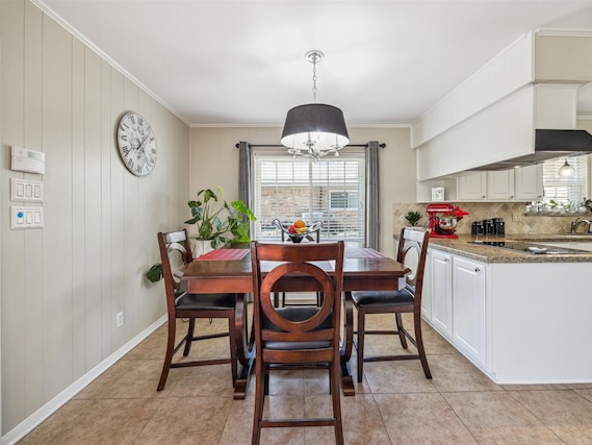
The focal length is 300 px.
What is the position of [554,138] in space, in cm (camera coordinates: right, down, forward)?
(185, -60, 212)

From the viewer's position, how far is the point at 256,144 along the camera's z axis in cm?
437

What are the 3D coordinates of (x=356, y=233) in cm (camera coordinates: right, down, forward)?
(90, 17, 447)

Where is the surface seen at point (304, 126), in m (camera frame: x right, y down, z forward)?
(0.06, -0.69, 2.18)

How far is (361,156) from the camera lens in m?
4.42

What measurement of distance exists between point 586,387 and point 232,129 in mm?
4487

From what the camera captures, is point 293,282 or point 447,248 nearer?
point 293,282

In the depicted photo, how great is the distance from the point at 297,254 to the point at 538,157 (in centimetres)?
230

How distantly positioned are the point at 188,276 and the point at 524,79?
2682 millimetres

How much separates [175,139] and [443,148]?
129 inches

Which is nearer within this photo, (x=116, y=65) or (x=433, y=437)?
(x=433, y=437)

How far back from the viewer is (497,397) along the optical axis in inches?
77.1

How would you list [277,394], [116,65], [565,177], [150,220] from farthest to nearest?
1. [565,177]
2. [150,220]
3. [116,65]
4. [277,394]

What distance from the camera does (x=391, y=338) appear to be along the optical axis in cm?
293

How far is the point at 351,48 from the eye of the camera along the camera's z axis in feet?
7.67

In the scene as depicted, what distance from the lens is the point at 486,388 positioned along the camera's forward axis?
6.76 ft

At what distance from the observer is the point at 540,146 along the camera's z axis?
6.97ft

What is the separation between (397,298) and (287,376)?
3.32 ft

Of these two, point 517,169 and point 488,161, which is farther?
point 517,169

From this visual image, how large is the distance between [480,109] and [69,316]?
3640 millimetres

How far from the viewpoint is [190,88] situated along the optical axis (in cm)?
315

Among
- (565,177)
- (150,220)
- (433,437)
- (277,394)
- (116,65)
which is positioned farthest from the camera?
(565,177)

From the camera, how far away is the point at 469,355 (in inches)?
94.1
